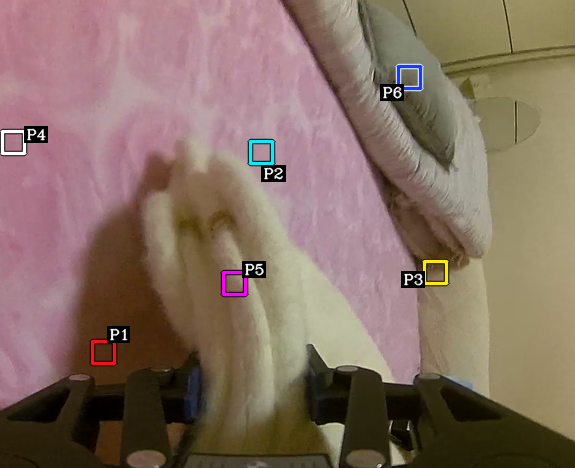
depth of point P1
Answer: 18.3cm
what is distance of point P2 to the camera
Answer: 41.4cm
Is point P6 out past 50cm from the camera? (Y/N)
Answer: Y
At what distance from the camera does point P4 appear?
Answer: 15.0cm
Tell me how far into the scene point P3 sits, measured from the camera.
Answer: 137.1cm
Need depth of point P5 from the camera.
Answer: 12.3cm
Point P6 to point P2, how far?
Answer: 58.7cm
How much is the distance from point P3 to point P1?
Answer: 136.7cm
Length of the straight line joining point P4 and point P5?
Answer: 14.0cm
